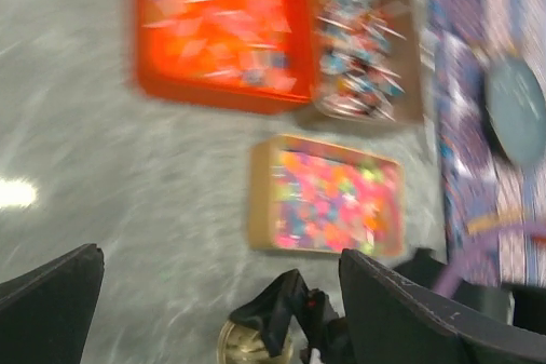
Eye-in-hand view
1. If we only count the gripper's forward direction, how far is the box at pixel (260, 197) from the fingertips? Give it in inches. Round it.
8
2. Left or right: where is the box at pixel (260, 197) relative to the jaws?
right
